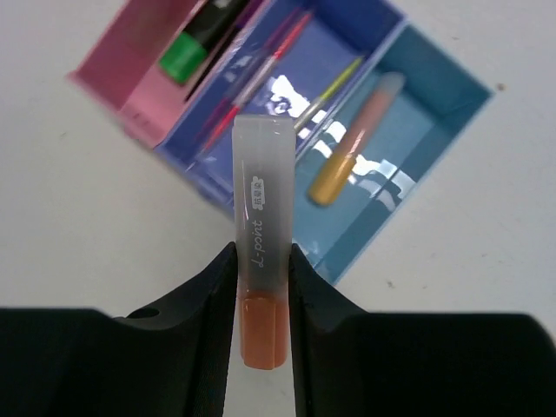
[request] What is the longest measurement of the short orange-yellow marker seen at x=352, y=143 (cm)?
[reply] Estimated 12.1 cm.
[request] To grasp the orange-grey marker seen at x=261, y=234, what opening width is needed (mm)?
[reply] Somewhere near 22 mm.
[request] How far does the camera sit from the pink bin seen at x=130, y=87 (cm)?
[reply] 27.5 cm.
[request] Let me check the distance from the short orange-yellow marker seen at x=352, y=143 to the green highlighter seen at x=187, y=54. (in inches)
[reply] Roughly 5.8 in in a straight line.
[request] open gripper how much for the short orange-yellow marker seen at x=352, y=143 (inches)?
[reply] The short orange-yellow marker seen at x=352, y=143: about 0.7 in.
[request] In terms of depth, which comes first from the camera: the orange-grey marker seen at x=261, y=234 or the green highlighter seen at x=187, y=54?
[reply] It's the orange-grey marker.
